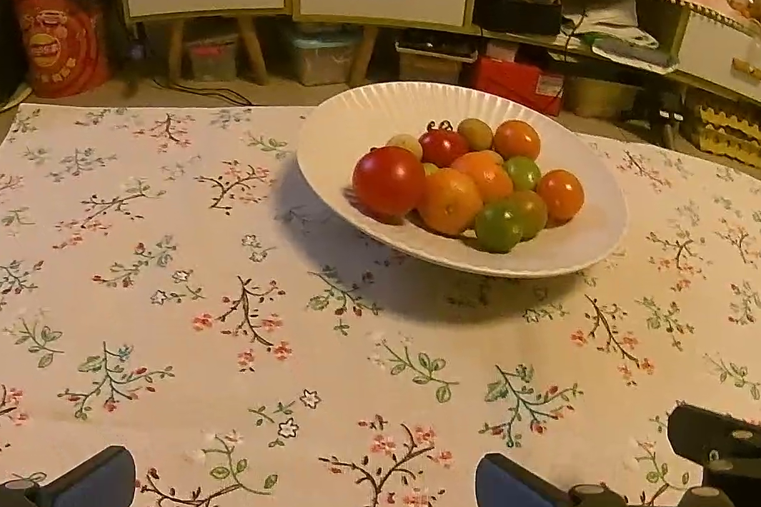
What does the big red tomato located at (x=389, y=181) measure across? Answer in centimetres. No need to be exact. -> 4cm.
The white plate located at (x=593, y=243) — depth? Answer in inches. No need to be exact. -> 10in.
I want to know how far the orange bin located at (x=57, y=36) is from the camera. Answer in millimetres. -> 1064mm.
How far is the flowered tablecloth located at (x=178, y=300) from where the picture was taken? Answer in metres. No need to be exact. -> 0.28m.
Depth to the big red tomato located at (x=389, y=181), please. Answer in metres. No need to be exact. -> 0.26m.
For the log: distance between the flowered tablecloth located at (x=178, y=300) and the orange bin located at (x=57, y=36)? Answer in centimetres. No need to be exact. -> 119cm.
